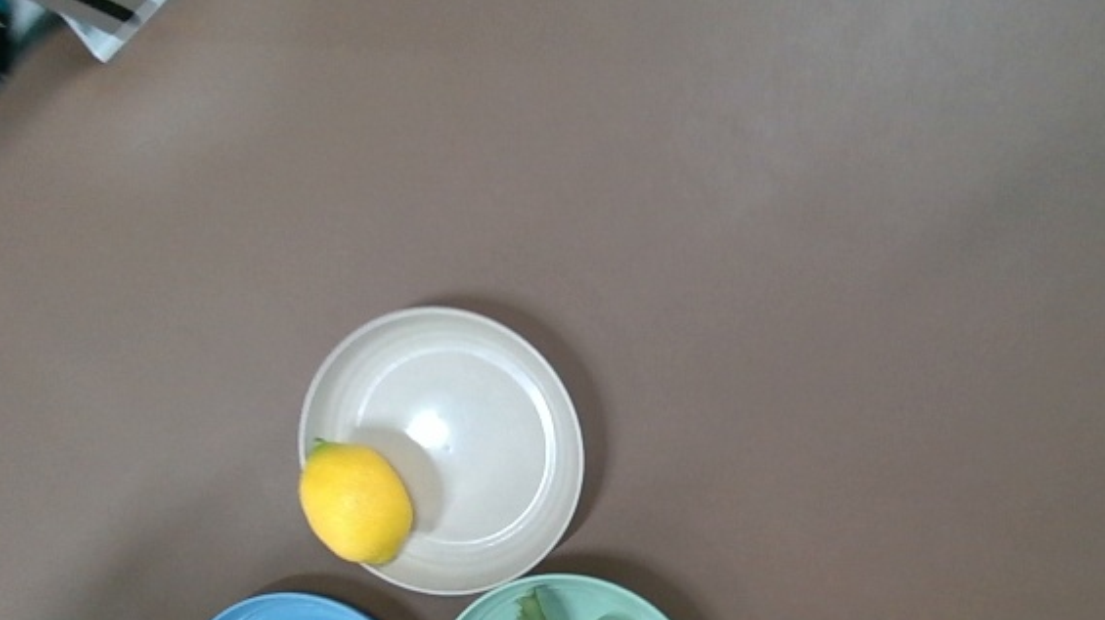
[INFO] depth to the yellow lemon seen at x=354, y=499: 48.6 centimeters.
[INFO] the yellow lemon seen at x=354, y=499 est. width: 7.0 centimeters.
